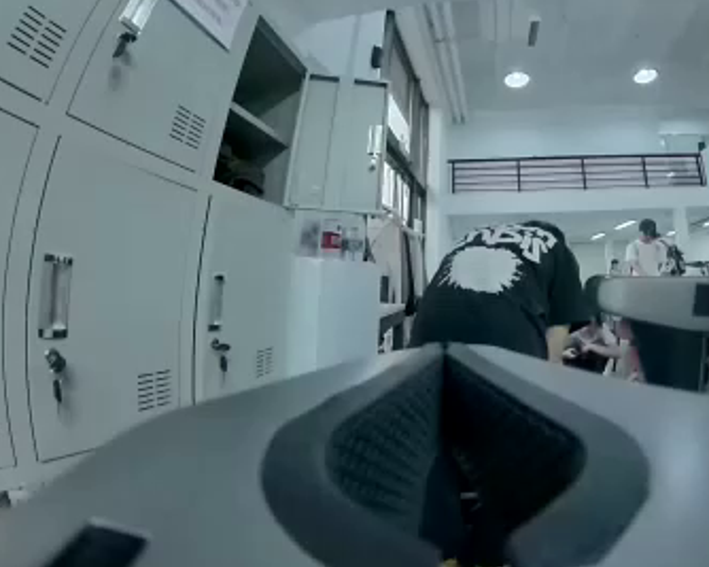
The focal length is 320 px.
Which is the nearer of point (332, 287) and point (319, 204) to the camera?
point (319, 204)

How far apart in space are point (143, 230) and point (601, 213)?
683.2 cm

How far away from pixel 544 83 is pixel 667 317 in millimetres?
6667

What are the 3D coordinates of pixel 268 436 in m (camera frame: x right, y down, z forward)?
(-0.019, 0.034, 0.073)

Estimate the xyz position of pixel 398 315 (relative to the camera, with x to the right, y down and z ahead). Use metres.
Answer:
(0.267, 0.205, 2.065)

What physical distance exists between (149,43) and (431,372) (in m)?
0.630

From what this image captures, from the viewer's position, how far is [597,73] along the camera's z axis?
3.858 metres

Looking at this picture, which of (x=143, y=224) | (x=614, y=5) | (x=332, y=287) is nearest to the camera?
(x=143, y=224)

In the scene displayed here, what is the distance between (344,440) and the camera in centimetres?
7.8

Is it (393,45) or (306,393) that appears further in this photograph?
(393,45)

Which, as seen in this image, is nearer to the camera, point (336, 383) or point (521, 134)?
point (336, 383)

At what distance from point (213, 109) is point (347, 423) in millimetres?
675

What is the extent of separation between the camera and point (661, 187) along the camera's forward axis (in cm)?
427.1

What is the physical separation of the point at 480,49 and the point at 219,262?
5.617 meters

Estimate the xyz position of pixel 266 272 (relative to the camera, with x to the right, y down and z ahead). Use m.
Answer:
(-0.210, -0.021, 0.792)

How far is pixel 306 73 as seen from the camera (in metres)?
0.827

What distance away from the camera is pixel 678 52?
2694 millimetres

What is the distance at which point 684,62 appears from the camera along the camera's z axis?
282.6cm

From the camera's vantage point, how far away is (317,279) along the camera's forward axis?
36.21 inches

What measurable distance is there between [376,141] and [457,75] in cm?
519.3

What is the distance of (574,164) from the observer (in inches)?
196.44

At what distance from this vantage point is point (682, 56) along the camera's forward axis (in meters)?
2.725

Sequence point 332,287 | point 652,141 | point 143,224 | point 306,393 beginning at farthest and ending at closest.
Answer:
1. point 652,141
2. point 332,287
3. point 143,224
4. point 306,393
